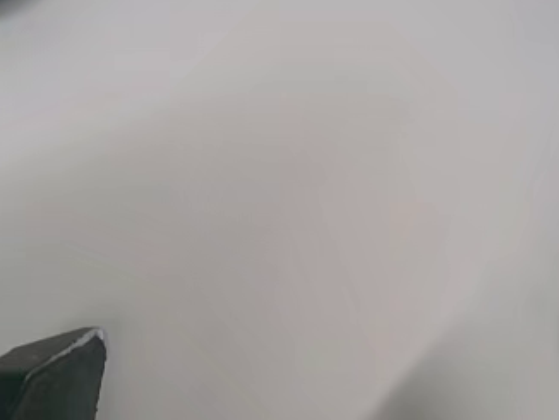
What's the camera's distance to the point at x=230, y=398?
The point at x=230, y=398 appears at a camera distance of 0.115 meters.
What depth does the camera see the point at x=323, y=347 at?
The point at x=323, y=347 appears at a camera distance of 0.127 meters.
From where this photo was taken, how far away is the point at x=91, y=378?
The distance between the lens and the point at x=91, y=378 is 0.091 meters.
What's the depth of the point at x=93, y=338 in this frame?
The z-distance from the camera to the point at x=93, y=338 is 0.095 meters.
